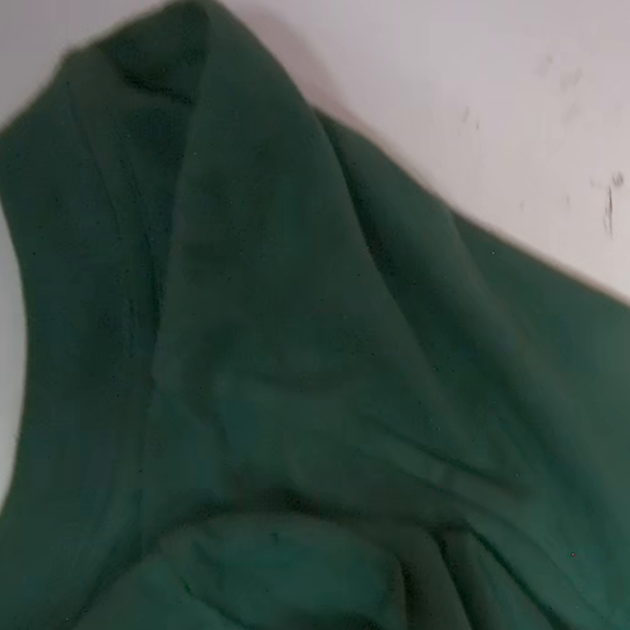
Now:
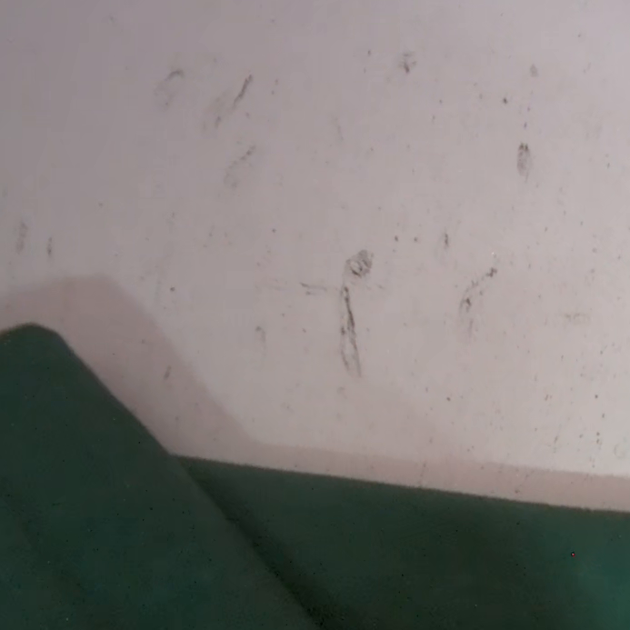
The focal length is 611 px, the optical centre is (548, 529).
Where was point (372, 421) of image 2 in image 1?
[613, 263]
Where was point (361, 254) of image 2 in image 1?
[618, 175]
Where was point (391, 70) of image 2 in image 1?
out of view
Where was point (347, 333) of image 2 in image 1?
[607, 213]
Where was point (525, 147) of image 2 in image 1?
out of view
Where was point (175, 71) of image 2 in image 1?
[547, 59]
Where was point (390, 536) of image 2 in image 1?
[621, 323]
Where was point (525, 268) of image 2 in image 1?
out of view
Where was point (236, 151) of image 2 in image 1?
[568, 106]
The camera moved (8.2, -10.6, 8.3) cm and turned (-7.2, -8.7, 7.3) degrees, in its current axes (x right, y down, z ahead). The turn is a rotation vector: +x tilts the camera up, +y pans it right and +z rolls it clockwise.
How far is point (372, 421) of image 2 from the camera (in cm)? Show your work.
Match in image 1: (613, 263)
Lens distortion: small, but non-square pixels can throw off triangulation
Depth: about 13.1 cm
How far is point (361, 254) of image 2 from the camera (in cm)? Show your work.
Match in image 1: (618, 175)
Lens distortion: small, but non-square pixels can throw off triangulation
Depth: about 12.8 cm
